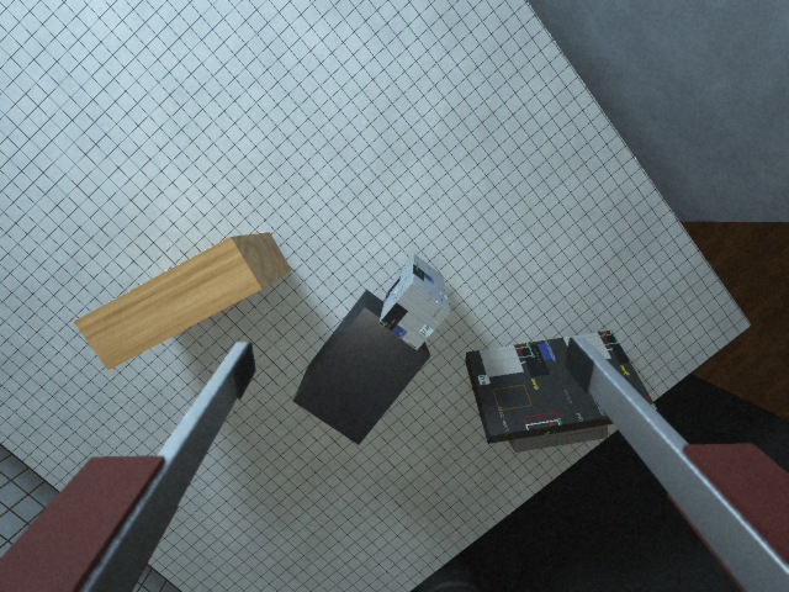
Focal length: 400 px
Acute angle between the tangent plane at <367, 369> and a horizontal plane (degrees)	0
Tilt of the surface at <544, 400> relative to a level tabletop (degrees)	50
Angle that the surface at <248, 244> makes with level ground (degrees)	90
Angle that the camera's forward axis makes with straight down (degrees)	11
